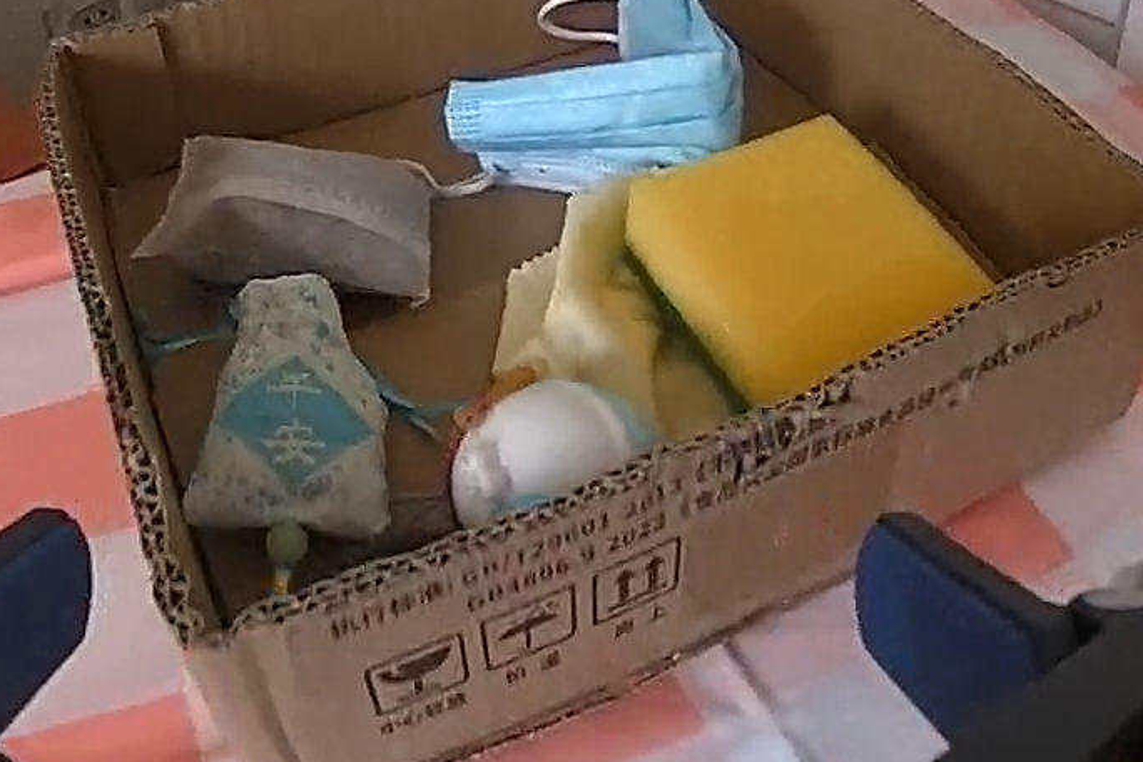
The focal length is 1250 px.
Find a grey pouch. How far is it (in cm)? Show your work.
Position in the image: (251, 204)
Endpoints: (168, 206), (428, 228)
Span in pixels = √((428 - 168)² + (228 - 206)²) = 261 px
Actual span ≈ 7.6 cm
Distance = focal length × actual span / span in pixels = 1250 × 7.6 / 261 = 36.4 cm
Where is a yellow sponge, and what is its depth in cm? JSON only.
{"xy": [789, 249], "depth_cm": 31.5}
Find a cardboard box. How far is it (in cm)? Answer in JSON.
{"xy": [418, 657], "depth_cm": 22.9}
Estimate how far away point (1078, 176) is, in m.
0.31
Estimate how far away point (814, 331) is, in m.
0.30
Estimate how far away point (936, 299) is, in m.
0.30
